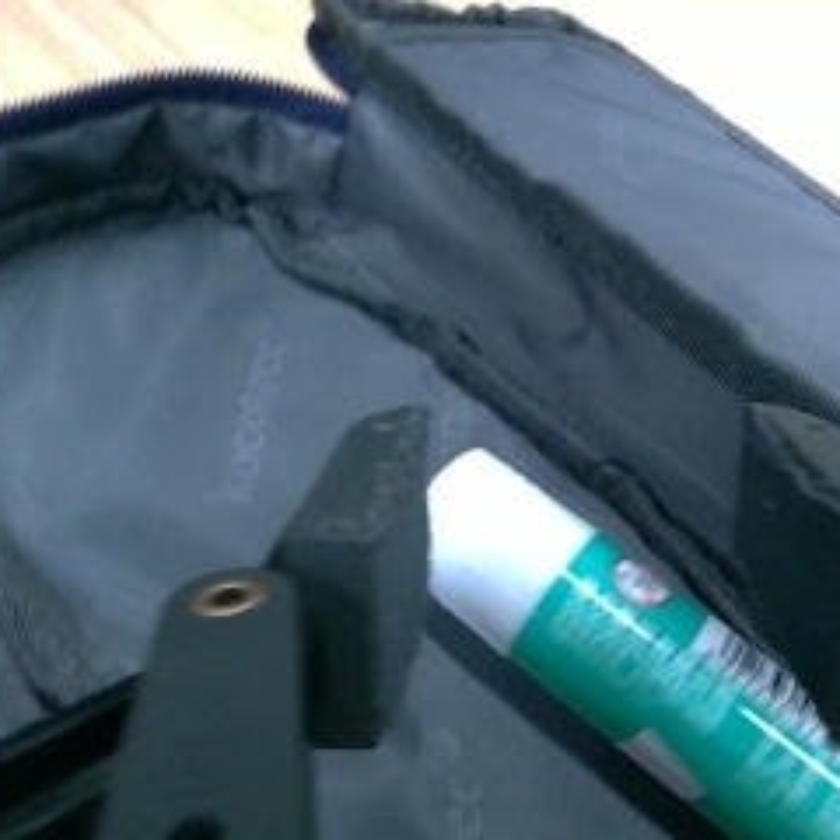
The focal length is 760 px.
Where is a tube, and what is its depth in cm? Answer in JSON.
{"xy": [659, 652], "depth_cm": 11.4}
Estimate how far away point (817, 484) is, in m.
0.08
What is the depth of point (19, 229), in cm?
15.1
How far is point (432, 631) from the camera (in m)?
0.13
